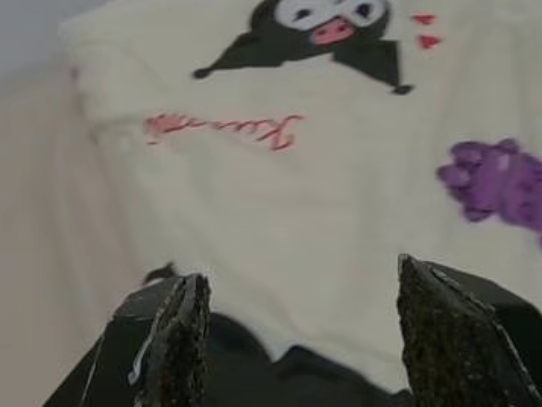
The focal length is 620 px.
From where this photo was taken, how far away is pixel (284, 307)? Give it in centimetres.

It's 41.6cm away.

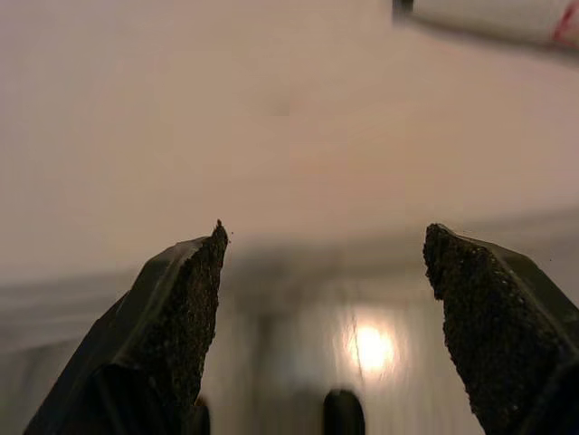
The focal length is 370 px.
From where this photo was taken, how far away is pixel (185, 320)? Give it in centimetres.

It's 7.5cm away.

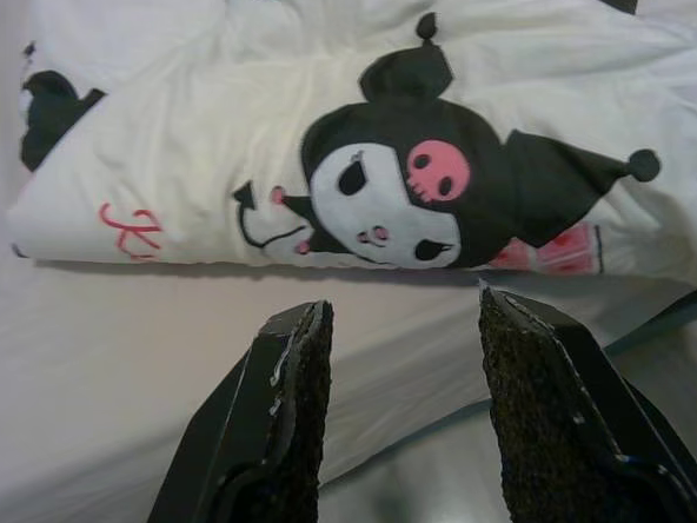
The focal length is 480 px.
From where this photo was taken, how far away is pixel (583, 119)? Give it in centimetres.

It's 27.8cm away.

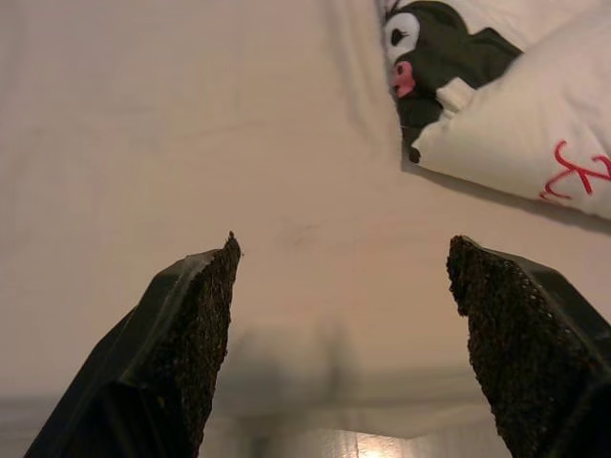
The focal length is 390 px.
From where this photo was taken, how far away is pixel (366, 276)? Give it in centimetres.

It's 32.7cm away.

